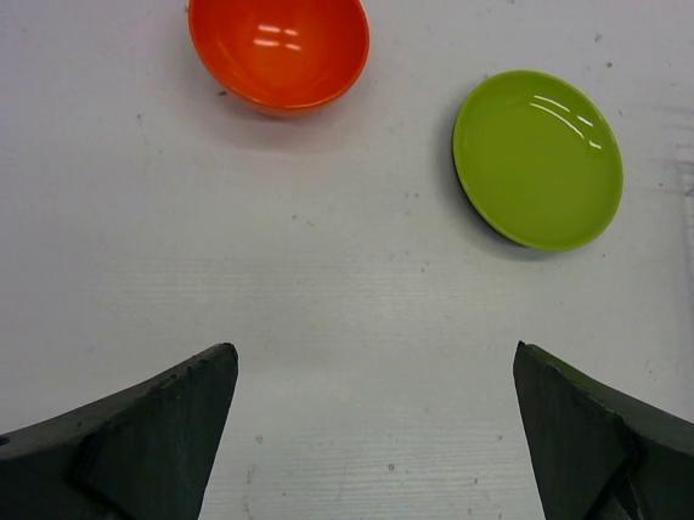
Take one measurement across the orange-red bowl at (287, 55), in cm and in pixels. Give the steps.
True size ≈ 10.4 cm
Edges: (201, 57), (366, 57)
Apparent size = 366 − 201 = 165 px
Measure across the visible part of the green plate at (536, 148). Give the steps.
True size ≈ 15.0 cm
Edges: (470, 94), (605, 228)
Apparent size = √((605 − 470)² + (228 − 94)²) = 190 px
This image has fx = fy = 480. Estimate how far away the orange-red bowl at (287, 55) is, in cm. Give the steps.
Depth = focal length × true size ÷ apparent size = 480 × 10.4 ÷ 165 = 30.3 cm
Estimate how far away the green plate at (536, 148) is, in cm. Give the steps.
Depth = focal length × true size ÷ apparent size = 480 × 15.0 ÷ 190 = 37.9 cm
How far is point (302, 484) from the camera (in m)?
0.32
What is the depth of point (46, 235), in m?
0.30
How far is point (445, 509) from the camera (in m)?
0.34
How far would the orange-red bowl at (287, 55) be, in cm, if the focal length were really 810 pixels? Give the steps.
Depth = focal length × true size ÷ apparent size = 810 × 10.4 ÷ 165 = 51.1 cm
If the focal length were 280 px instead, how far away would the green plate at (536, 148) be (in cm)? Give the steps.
Depth = focal length × true size ÷ apparent size = 280 × 15.0 ÷ 190 = 22.1 cm
